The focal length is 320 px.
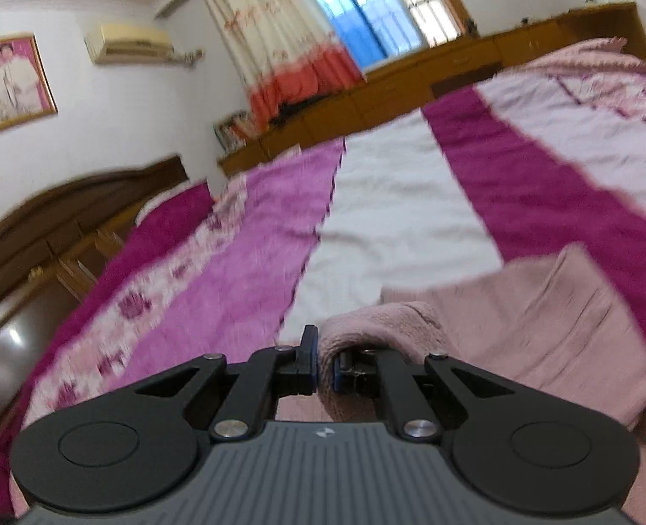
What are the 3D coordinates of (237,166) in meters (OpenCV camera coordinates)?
(-0.711, -0.793, 2.497)

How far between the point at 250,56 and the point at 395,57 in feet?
4.113

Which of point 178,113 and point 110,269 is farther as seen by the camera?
point 178,113

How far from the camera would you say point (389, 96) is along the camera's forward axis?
2.033 meters

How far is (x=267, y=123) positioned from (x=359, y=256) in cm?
223.8

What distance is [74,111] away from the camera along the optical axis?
1.267 metres

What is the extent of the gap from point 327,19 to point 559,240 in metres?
2.717

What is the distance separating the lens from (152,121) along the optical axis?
1892 mm

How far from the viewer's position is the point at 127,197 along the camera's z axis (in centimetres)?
150.0

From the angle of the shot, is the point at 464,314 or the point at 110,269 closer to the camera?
the point at 464,314

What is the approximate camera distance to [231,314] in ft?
1.809

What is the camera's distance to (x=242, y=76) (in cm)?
236.8

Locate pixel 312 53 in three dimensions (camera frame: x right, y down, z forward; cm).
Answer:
(-8.4, -165.1, 214.3)

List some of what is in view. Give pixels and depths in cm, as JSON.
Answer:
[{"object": "garment", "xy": [542, 316], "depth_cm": 21.9}]

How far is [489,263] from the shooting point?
0.326m

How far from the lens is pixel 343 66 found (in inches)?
86.33

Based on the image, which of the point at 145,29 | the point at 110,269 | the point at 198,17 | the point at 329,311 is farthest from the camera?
the point at 198,17

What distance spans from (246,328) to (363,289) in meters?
0.198
